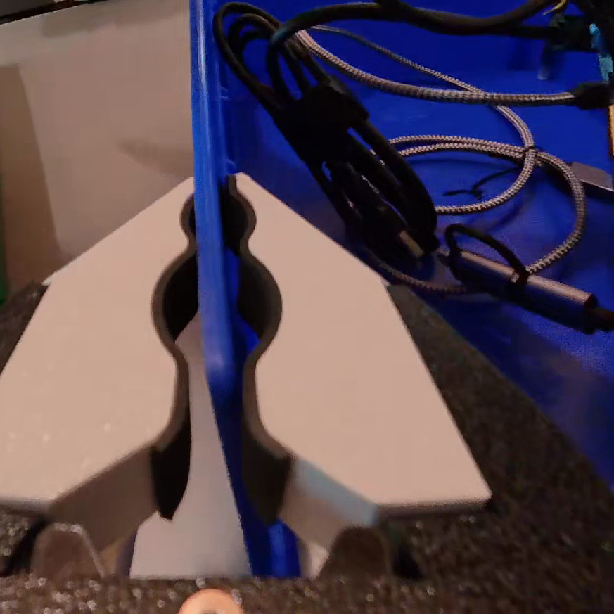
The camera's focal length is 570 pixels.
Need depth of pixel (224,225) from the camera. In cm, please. About 12.5 cm.
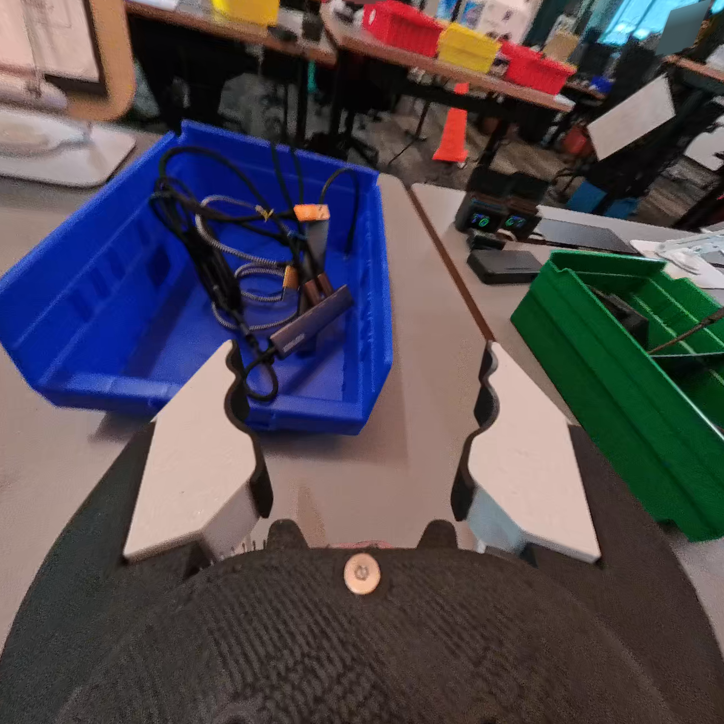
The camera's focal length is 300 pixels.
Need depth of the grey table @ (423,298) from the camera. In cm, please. About 40.1 cm.
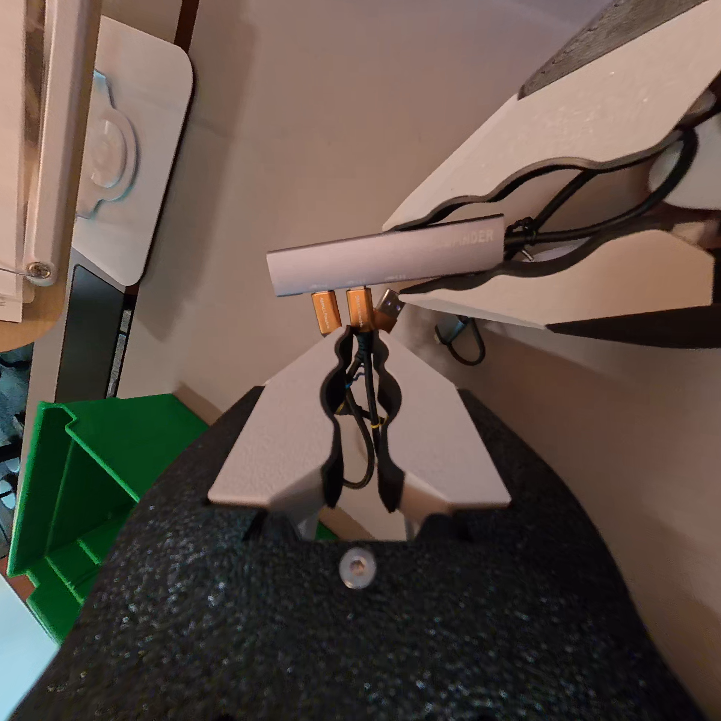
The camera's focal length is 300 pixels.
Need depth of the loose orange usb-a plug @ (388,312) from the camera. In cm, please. About 15.5 cm.
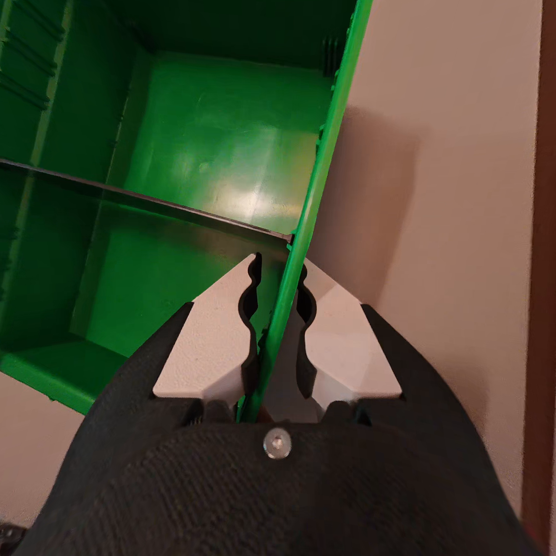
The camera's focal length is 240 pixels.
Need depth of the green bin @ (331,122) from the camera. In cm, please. About 9.4 cm.
